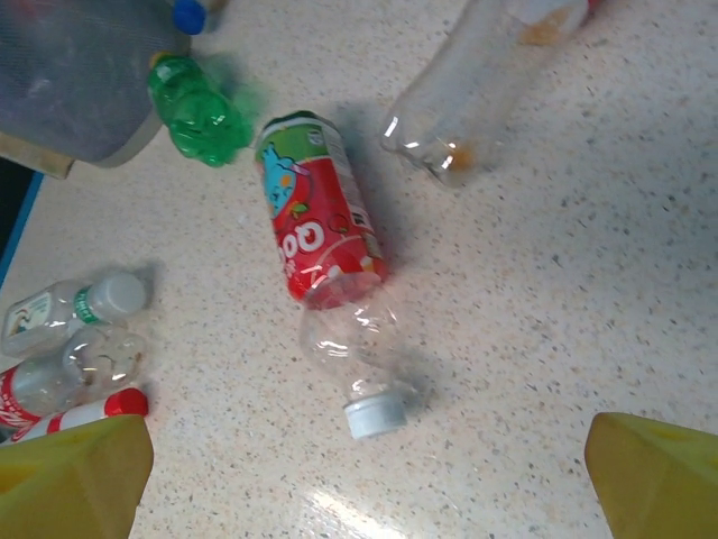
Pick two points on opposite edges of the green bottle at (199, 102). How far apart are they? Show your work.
Actual size: about 5.9 cm
Endpoints: (169, 130), (218, 86)
Size in pixels = sqrt((218 - 169)^2 + (130 - 86)^2) = 66 px
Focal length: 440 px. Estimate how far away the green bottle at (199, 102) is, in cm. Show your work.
Depth = focal length * actual size / size in pixels = 440 * 5.9 / 66 = 39.3 cm
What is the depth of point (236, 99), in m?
0.424
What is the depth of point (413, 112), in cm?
23.5
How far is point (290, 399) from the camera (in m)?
0.302
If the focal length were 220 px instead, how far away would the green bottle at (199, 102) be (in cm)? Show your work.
Depth = focal length * actual size / size in pixels = 220 * 5.9 / 66 = 19.7 cm
